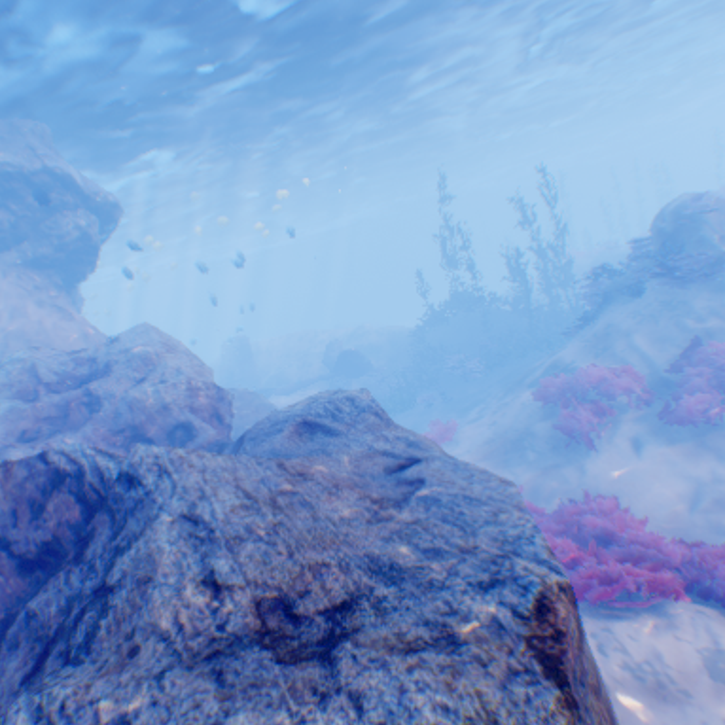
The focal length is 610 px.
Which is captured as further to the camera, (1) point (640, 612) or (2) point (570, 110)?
(2) point (570, 110)

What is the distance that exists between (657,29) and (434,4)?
1676 centimetres

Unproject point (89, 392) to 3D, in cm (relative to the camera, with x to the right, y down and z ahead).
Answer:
(-544, 60, 1183)

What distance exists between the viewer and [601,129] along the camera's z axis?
59.8 m

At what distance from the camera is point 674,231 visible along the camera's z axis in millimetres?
18390

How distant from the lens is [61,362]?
13359mm

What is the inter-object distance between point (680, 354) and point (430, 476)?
11570 millimetres

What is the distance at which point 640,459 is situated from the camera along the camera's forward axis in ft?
42.6

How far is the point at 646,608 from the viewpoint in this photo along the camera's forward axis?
7.22 meters

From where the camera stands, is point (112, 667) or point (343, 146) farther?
point (343, 146)

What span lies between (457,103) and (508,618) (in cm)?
3330

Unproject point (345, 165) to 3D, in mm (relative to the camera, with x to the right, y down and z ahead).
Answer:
(-1219, -13148, 40600)

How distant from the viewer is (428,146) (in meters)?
42.6

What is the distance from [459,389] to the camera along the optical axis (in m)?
26.1

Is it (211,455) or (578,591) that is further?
(578,591)

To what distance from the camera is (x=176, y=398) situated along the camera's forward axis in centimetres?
1146

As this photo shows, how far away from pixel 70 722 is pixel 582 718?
2.65m

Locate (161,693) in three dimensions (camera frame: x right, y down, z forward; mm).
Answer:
(-1085, 1783, 3199)

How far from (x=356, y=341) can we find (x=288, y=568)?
29445 mm

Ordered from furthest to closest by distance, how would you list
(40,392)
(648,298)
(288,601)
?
(648,298)
(40,392)
(288,601)

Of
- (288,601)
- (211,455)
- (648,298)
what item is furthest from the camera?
(648,298)

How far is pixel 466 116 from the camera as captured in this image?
36666 mm

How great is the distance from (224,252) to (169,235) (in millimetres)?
22854
